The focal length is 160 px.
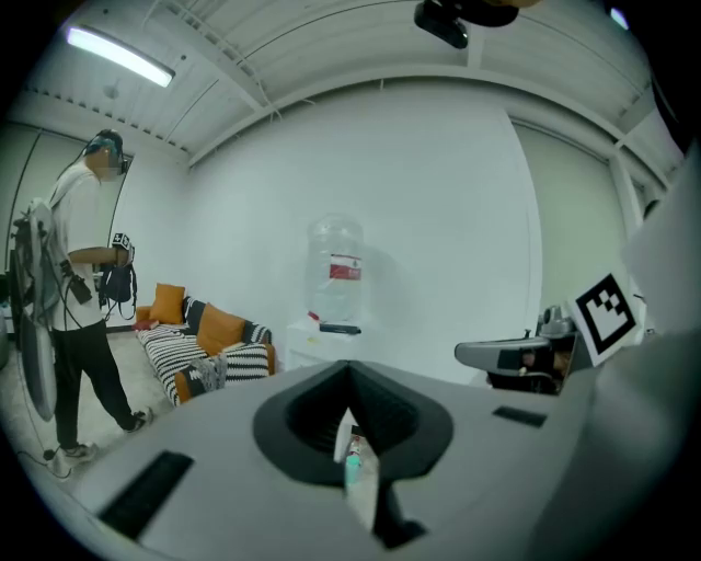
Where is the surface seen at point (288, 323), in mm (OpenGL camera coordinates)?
(-408, -295, -1064)

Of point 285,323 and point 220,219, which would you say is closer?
point 285,323

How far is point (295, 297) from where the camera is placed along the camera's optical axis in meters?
1.05

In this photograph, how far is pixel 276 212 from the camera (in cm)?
113.1

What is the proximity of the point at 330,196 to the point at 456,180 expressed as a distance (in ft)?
2.49

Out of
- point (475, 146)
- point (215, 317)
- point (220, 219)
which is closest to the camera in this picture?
point (475, 146)

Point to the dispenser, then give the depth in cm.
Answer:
[326,335], 62.0 cm

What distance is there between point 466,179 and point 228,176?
7.056 ft

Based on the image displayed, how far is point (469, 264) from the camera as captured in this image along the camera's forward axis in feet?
2.40

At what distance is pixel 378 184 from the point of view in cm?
88.9

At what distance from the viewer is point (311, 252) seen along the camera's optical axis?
0.71 metres

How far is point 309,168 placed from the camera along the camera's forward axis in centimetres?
105.4

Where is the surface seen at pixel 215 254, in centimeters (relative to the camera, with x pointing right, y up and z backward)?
(-131.5, 25.3, -135.9)

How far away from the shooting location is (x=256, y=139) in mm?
1285

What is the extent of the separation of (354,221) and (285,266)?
2.028ft

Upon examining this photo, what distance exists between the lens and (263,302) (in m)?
1.14

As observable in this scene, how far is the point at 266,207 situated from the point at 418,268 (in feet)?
3.90

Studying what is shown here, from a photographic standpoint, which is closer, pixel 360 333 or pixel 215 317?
pixel 360 333
